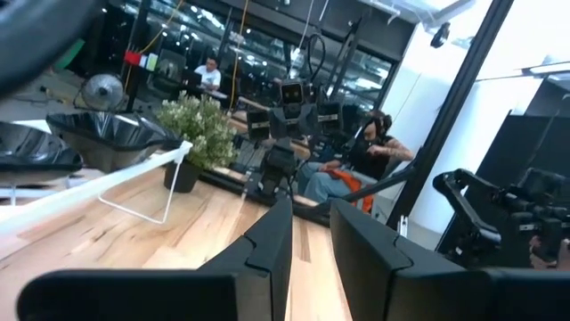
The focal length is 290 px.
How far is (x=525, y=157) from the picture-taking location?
2.16m

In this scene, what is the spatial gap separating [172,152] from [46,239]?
0.20 meters

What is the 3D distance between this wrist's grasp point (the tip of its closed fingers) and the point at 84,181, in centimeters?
25.6

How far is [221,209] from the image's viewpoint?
2.150ft

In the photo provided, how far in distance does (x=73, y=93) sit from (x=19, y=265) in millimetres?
4635

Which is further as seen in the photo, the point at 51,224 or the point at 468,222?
the point at 468,222

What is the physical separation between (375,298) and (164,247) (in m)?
0.45

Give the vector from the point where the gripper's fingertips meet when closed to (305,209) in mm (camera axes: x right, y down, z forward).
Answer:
(39, 108, 680)

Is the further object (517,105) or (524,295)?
(517,105)

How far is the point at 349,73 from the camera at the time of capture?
375.1 cm

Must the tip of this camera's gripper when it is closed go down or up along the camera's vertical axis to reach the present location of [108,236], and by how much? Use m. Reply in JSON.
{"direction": "down", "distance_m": 0.091}

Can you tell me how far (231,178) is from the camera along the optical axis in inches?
32.41

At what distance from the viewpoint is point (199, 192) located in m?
0.70

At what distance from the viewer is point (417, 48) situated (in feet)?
11.93

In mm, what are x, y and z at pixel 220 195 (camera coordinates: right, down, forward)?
(-167, 81, 725)

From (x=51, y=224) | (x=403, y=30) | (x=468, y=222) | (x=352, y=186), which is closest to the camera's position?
(x=51, y=224)

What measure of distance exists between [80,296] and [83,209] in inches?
21.11

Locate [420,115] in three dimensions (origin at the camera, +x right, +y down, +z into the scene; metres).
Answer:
(1.734, -0.621, 3.723)

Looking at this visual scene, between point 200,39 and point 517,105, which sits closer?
point 517,105

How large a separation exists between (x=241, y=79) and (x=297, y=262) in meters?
3.60

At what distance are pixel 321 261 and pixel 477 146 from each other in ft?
11.26

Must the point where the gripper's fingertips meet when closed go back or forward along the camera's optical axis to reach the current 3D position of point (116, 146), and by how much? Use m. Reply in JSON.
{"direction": "forward", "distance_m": 0.165}

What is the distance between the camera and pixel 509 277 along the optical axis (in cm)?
3.5

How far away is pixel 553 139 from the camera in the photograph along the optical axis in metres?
2.03

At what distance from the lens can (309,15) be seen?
3.73 meters

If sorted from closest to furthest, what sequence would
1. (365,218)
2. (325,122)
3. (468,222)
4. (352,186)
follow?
(365,218), (325,122), (468,222), (352,186)

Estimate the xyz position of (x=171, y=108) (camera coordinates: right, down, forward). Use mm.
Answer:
(-239, -114, 594)
